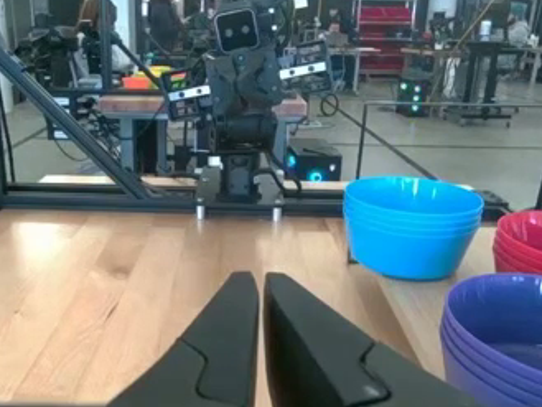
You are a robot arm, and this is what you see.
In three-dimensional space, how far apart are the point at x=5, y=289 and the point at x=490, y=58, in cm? Approximately 476.2 cm.
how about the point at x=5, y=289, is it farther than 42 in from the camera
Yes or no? No.
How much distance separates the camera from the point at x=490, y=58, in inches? Approximately 182.6 in.
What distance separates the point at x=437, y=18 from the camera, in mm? Approximately 4617 mm.
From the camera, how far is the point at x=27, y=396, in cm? Approximately 37.1 cm.
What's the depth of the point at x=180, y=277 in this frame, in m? Approximately 0.574 m.
